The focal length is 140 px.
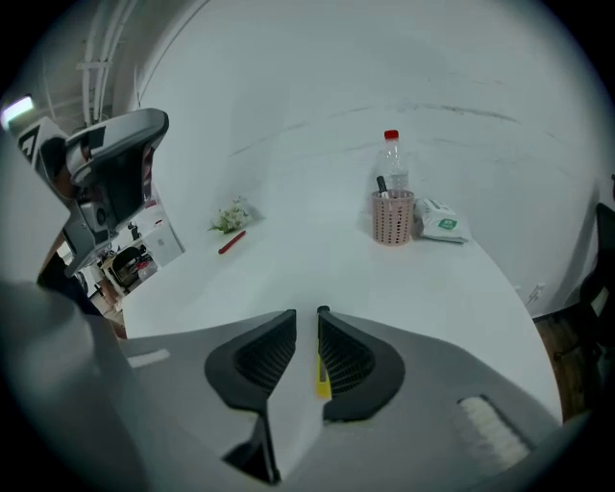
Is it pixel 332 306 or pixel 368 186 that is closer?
pixel 332 306

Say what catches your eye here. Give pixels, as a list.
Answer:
- knife (323,369)

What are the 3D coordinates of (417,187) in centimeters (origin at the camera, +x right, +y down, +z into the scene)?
(31.2, -15.8, 34.3)

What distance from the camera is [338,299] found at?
0.192m

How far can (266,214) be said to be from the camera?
60.3 centimetres

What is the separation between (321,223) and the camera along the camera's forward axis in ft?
1.424

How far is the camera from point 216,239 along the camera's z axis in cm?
52.7

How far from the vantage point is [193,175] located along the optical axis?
0.662 m

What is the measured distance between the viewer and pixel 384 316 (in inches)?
6.02

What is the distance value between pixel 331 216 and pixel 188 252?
565 mm

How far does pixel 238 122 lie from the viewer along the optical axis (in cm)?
42.9

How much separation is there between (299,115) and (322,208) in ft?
1.018

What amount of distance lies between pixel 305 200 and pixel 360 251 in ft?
1.000

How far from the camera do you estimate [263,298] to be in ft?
0.721

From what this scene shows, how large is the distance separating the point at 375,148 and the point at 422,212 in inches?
8.78

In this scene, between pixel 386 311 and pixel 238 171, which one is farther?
pixel 238 171

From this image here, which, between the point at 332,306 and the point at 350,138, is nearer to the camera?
the point at 332,306

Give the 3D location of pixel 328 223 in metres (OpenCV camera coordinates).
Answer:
(0.059, -0.059, 0.424)
